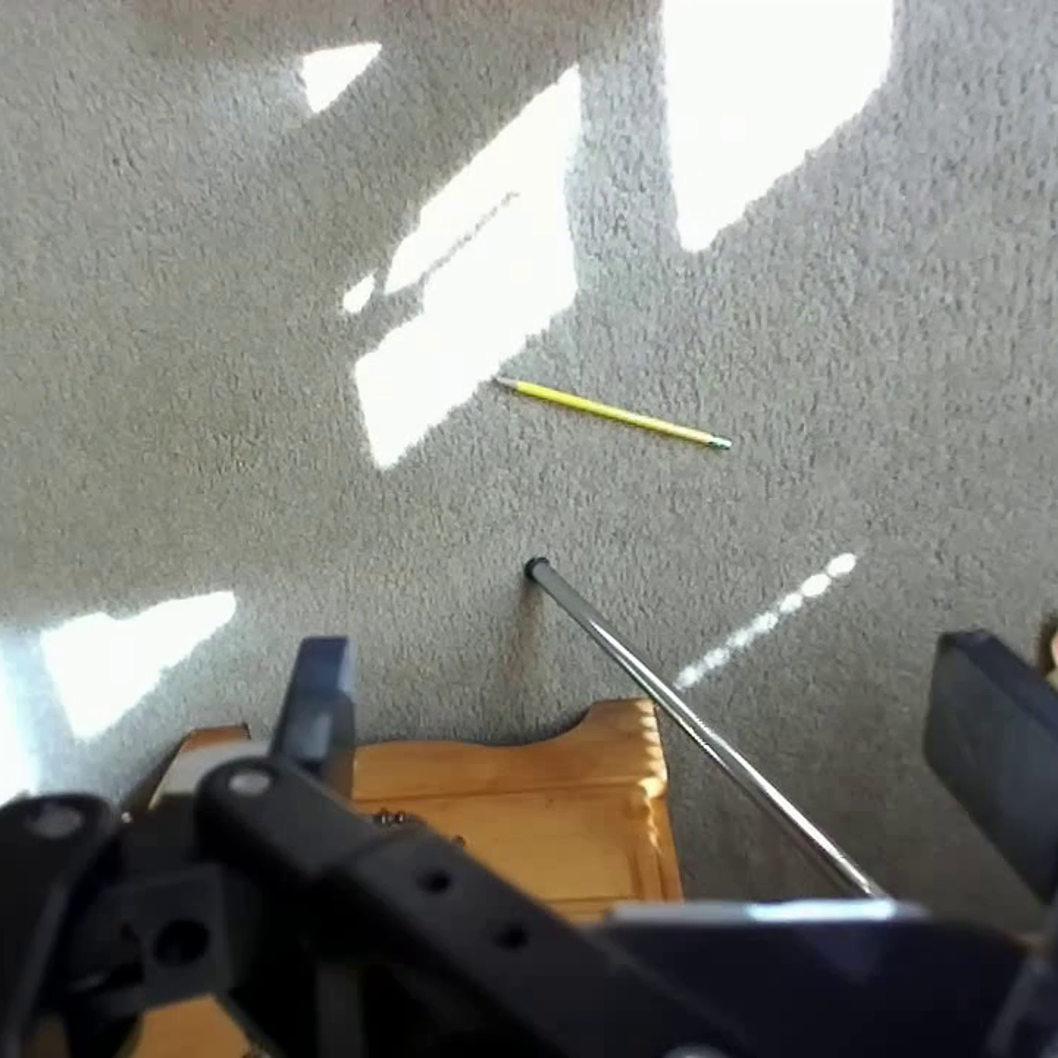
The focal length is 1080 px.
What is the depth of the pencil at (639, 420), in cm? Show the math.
Actual size ≈ 17.2 cm
Endpoints: (492, 379), (730, 446)
Size in pixels = √((730 - 492)² + (446 - 379)²) = 247 px
Depth = focal length × actual size / size in pixels = 1080 × 17.2 / 247 = 75.2 cm
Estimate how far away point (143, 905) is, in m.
0.111
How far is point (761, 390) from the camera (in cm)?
73.6
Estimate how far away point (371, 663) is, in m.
0.850
